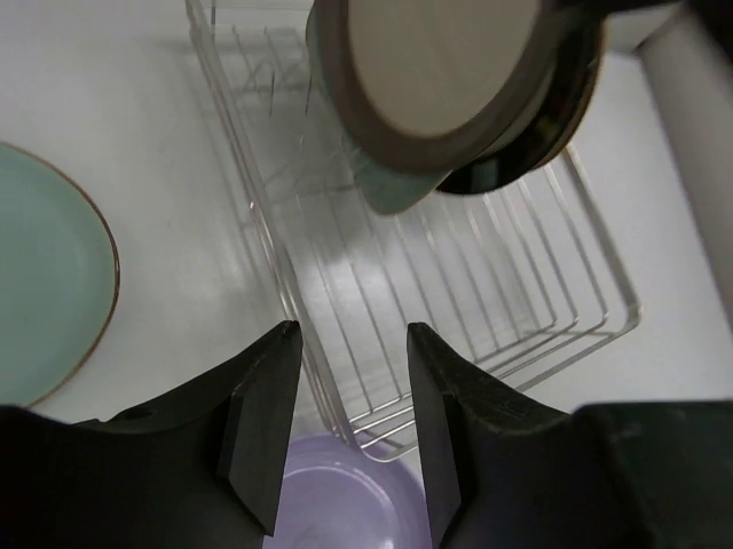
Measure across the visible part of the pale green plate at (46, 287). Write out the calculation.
Physical size ≈ 15.3 cm
Edges: (60, 172), (60, 387)
Apparent size = 387 - 172 = 215 px
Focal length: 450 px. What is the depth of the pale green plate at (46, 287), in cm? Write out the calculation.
Depth = focal length · physical size / apparent size = 450 · 15.3 / 215 = 32.0 cm
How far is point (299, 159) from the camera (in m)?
0.423
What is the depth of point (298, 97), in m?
0.442
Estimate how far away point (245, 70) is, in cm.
42.5
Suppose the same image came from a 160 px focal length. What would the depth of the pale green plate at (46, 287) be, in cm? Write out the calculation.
Depth = focal length · physical size / apparent size = 160 · 15.3 / 215 = 11.4 cm
